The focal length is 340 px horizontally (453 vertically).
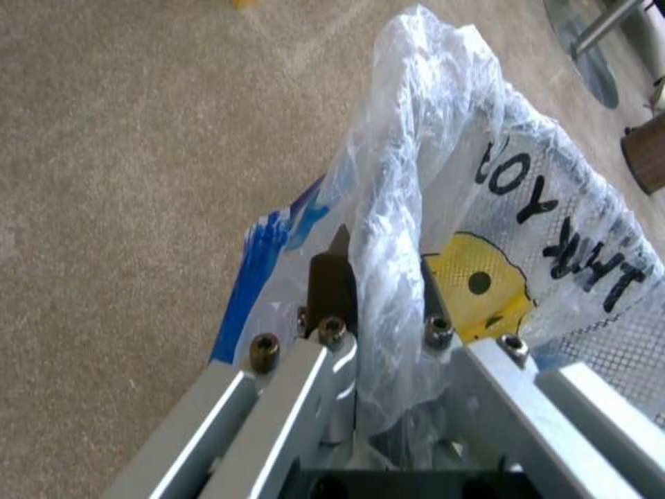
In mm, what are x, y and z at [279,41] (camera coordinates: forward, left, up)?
(598, 91, 272)

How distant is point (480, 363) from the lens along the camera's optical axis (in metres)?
0.08

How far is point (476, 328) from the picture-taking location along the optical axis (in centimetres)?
24.6

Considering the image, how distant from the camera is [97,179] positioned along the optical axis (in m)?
0.39

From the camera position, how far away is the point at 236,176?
0.47 metres

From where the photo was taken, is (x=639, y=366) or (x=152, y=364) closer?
(x=639, y=366)

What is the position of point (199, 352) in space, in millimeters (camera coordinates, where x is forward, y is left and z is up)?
(374, 145, -87)

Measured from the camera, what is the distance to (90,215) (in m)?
0.37

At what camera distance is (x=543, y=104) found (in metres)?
1.15

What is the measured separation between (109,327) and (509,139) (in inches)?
14.99

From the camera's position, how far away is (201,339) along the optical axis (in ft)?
1.24

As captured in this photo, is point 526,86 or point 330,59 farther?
point 526,86

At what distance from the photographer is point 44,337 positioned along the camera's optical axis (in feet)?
1.06

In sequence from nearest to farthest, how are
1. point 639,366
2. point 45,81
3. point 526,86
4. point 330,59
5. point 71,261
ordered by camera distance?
point 639,366 → point 71,261 → point 45,81 → point 330,59 → point 526,86

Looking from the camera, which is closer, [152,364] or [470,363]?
[470,363]

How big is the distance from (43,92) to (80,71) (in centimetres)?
4.5

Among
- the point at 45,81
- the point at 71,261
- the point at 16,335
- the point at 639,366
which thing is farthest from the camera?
the point at 45,81

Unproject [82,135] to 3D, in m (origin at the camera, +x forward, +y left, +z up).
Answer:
(0.394, 0.290, 0.098)

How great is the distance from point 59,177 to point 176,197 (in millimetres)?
118

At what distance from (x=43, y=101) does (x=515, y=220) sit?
490 millimetres

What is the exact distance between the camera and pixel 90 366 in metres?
0.33

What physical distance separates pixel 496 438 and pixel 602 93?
197.7 cm

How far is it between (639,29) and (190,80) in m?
3.09
